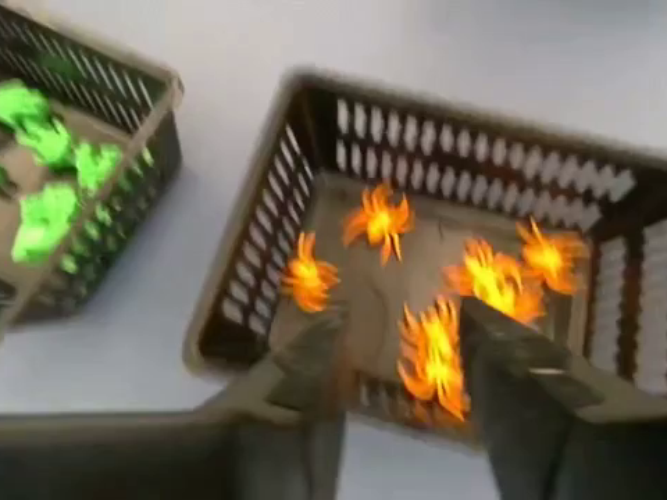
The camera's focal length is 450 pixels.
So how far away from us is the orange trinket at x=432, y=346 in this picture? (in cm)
18.1

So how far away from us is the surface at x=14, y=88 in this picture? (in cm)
21.7

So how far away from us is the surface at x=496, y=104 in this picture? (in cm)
22.1

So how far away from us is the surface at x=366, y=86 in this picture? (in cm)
16.3

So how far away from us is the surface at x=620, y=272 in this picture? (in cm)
17.3

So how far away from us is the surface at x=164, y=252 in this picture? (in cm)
20.6

